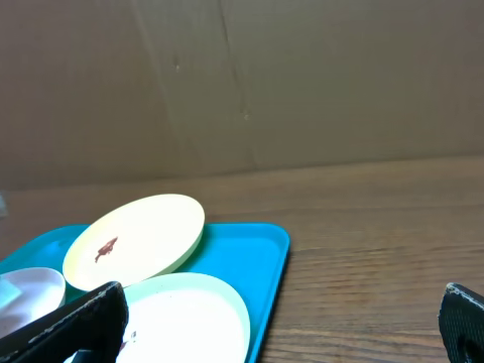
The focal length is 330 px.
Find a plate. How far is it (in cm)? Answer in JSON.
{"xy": [137, 243], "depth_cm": 46.5}
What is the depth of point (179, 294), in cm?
35.0
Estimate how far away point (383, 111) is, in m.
0.558
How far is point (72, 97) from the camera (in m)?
0.643
